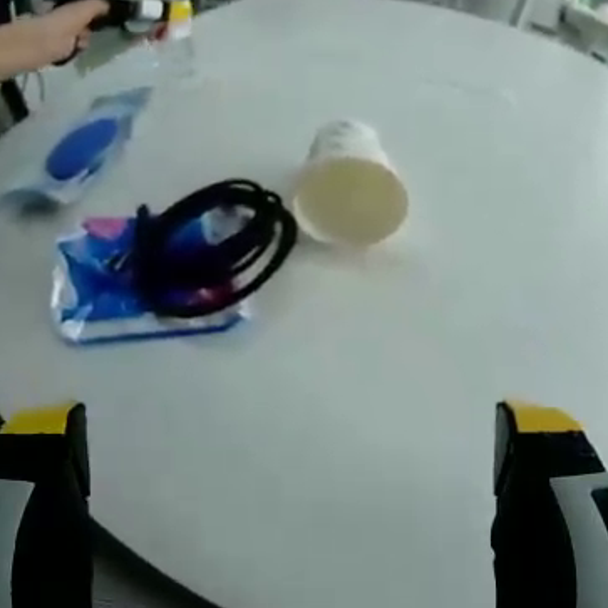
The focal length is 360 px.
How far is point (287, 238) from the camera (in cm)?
21.2
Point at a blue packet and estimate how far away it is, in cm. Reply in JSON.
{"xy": [97, 138], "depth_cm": 34.1}
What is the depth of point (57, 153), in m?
0.330
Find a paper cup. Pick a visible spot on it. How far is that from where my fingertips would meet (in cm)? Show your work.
Where the fingertips would meet: pixel (317, 398), depth ~ 12.8 cm
Paper cup: pixel (350, 200), depth ~ 20.8 cm
Forward = object depth - fingertip depth = 20.8 - 12.8 = 8.0 cm
Right of the fingertips ~ 2.6 cm
Down from the fingertips ~ -8.7 cm
Total distance = sqrt(forward**2 + right**2 + down**2) = sqrt(8.0**2 + 2.6**2 + (-8.7)**2) = 12.1 cm
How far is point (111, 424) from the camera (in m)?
0.167
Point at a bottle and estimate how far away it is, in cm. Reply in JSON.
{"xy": [178, 54], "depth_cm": 38.9}
